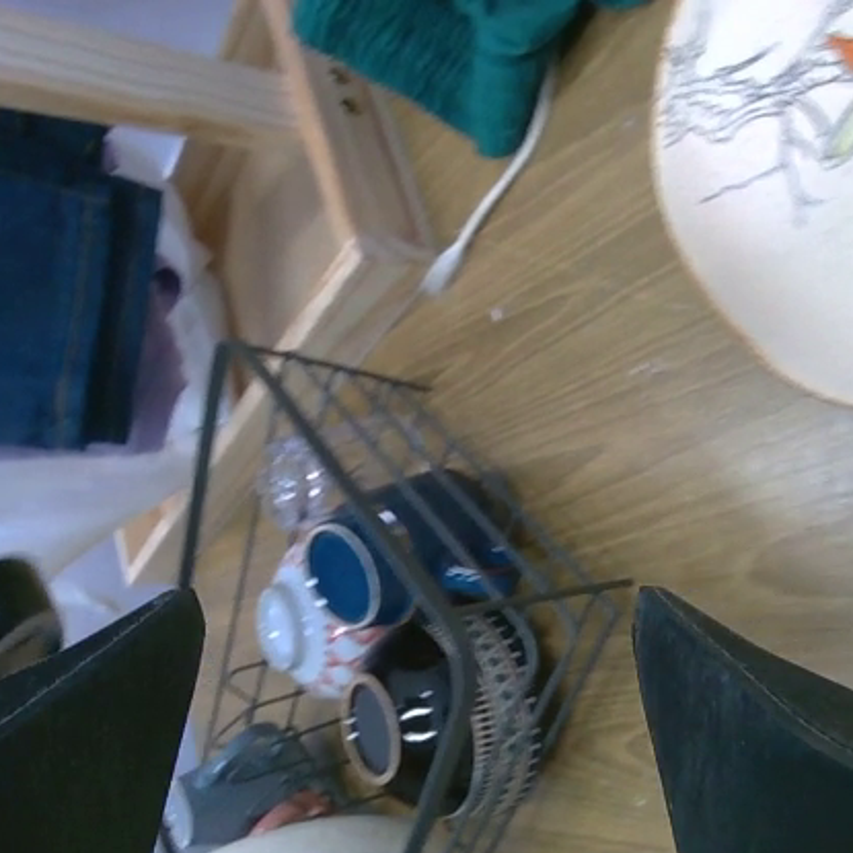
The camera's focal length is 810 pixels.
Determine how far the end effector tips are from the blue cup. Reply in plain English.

About 21.3 centimetres from the blue cup.

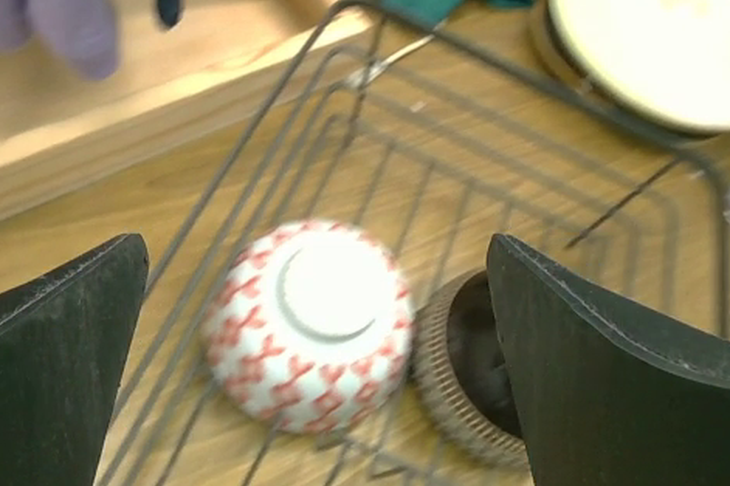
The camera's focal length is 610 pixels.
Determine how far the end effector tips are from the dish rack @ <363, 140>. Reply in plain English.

About 30.4 centimetres from the dish rack.

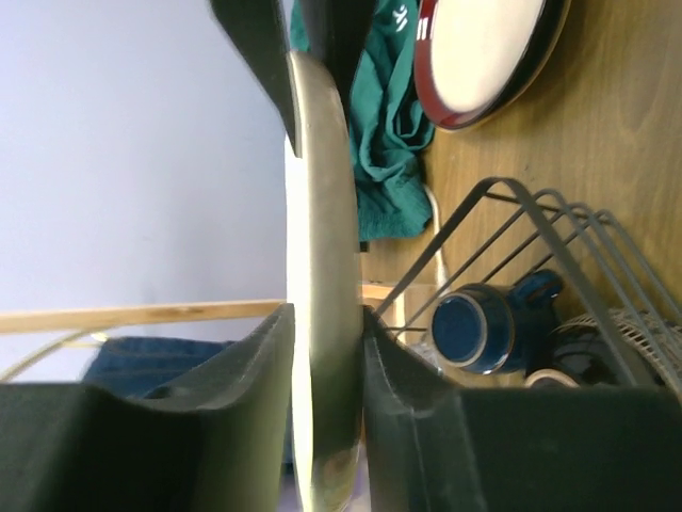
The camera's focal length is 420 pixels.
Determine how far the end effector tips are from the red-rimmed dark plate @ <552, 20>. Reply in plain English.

About 27.6 centimetres from the red-rimmed dark plate.

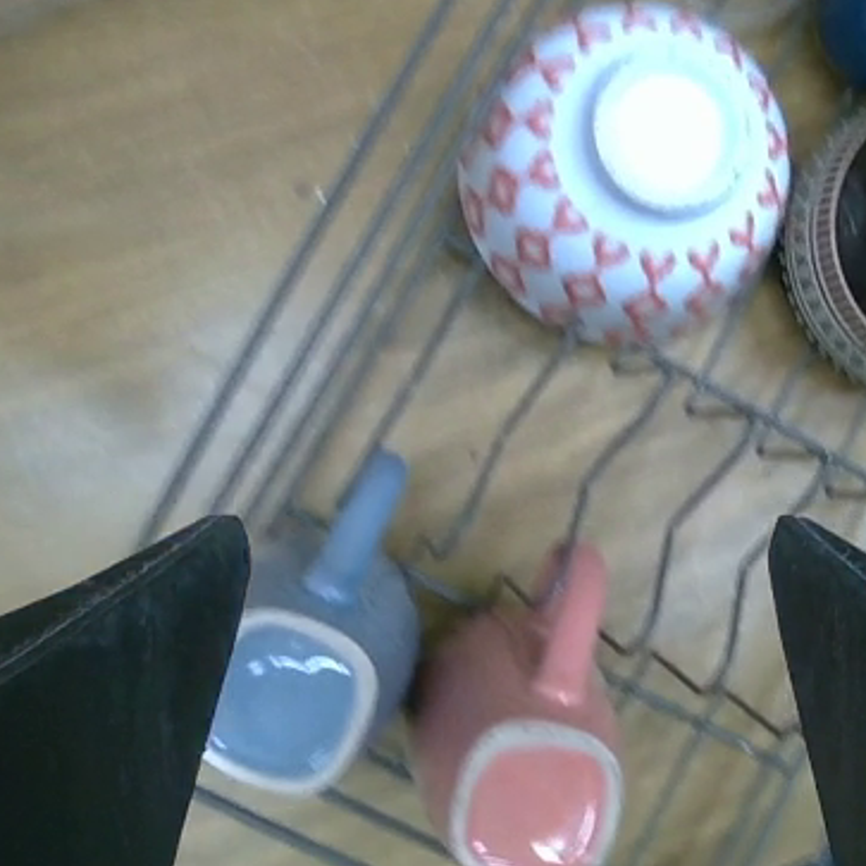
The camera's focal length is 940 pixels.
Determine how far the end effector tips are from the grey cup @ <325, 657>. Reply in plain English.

About 10.1 centimetres from the grey cup @ <325, 657>.

